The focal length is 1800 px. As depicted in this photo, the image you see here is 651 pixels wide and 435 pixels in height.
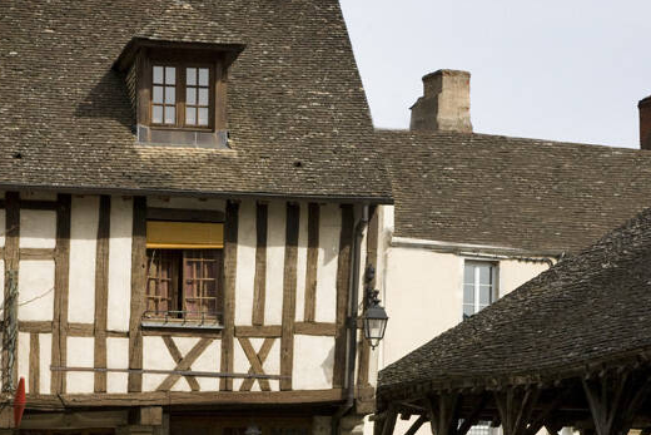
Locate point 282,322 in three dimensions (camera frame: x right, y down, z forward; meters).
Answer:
(-0.46, 1.12, 19.23)

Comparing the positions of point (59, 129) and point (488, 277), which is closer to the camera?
point (59, 129)

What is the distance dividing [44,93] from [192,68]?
1.62 meters

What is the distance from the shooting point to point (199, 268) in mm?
19295

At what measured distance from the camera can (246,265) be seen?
19.2 metres

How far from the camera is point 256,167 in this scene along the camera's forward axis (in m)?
19.4

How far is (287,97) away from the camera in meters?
20.5

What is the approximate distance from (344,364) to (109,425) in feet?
8.56

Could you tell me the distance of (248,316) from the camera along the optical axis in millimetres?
19166

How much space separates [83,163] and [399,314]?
11905mm

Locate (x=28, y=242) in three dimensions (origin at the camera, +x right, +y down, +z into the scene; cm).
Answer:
(-307, 26, 1877)

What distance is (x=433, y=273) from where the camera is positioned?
99.6 ft

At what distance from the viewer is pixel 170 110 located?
65.0ft

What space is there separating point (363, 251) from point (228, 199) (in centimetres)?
159

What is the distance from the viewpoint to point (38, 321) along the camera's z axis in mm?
18623

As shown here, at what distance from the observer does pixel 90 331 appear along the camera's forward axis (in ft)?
61.6

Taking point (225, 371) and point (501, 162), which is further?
point (501, 162)

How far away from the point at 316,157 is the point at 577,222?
12.8m

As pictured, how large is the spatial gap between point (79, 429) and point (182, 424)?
1.15 metres

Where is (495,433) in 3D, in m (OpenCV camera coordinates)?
(2.98, 3.78, 31.54)

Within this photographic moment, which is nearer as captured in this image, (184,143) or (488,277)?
(184,143)
